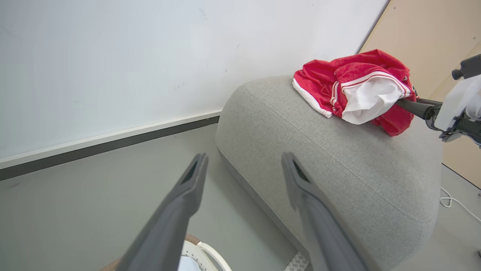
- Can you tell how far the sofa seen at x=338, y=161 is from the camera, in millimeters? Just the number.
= 363
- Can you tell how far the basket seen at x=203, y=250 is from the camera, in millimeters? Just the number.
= 354
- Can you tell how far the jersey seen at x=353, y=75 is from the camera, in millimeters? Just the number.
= 413
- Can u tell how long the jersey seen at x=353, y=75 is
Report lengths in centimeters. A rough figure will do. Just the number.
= 27
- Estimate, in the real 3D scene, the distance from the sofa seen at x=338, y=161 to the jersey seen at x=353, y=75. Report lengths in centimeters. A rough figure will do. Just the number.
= 21
